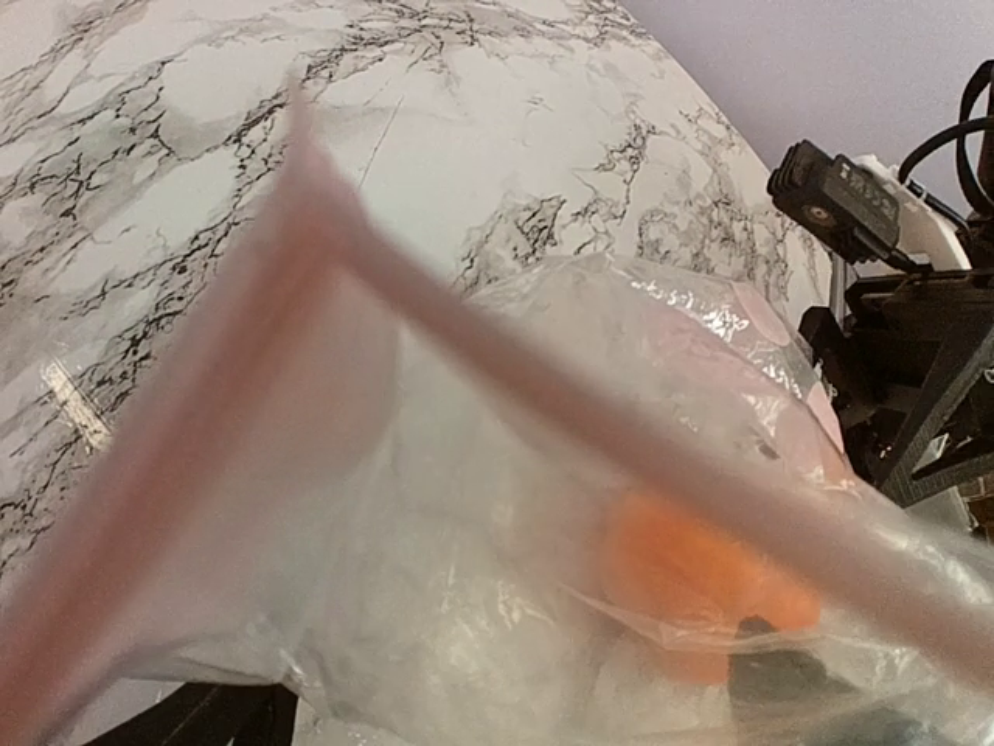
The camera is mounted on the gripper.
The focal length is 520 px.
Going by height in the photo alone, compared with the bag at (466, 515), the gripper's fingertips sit lower.
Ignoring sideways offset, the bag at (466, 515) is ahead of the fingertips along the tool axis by 0.071 meters.
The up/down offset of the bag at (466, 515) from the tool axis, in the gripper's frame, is 0.021 meters down.
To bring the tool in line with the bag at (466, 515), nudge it left.
